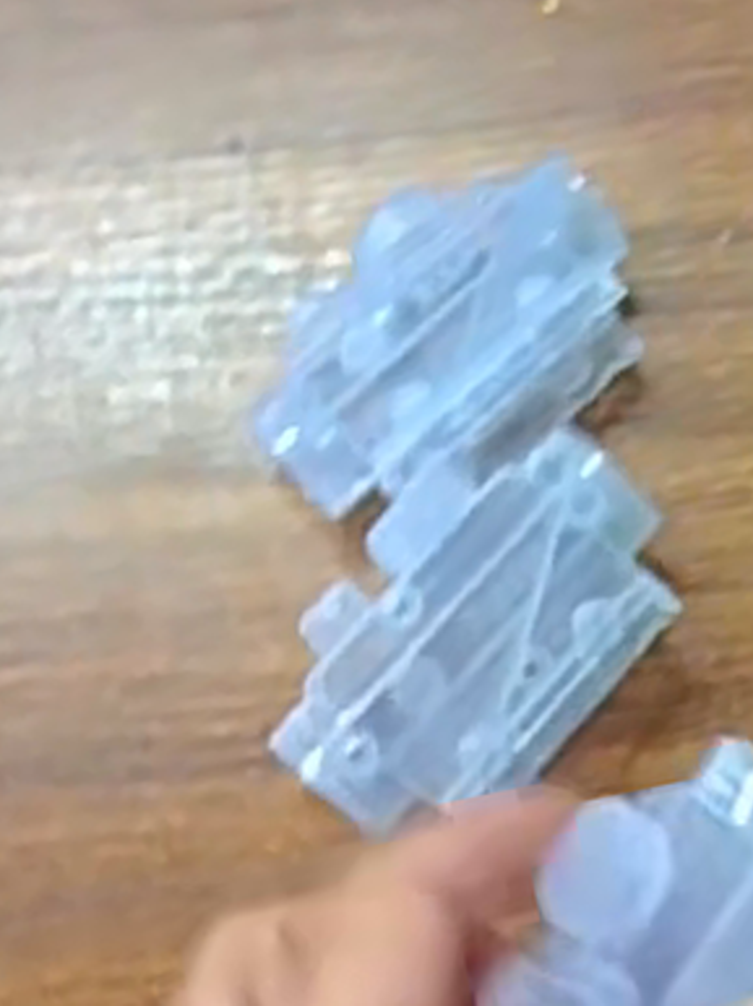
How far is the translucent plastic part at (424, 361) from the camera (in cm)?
34.6
